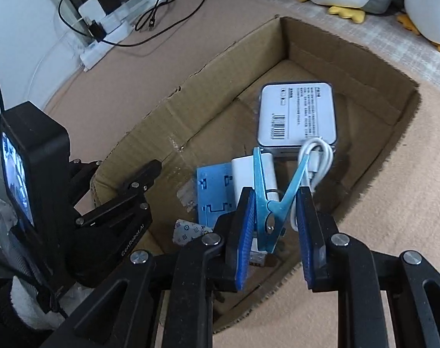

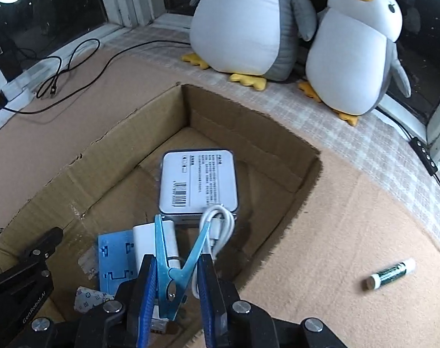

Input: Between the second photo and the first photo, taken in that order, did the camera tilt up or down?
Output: down
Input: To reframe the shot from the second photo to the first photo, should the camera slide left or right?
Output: left
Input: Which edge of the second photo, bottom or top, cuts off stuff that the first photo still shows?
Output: bottom
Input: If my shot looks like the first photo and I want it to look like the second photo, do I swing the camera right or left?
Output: right
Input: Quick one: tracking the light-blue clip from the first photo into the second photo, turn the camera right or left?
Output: left
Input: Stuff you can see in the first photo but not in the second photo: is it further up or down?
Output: down
